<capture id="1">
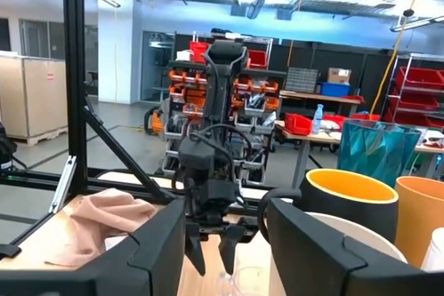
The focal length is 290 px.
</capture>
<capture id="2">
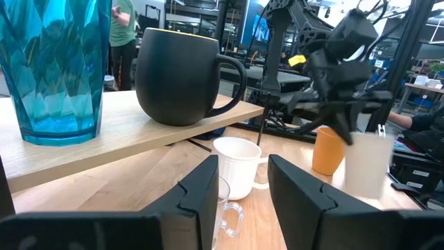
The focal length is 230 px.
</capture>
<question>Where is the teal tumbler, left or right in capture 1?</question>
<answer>Right.</answer>
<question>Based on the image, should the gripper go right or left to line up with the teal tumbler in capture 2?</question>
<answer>Left.</answer>
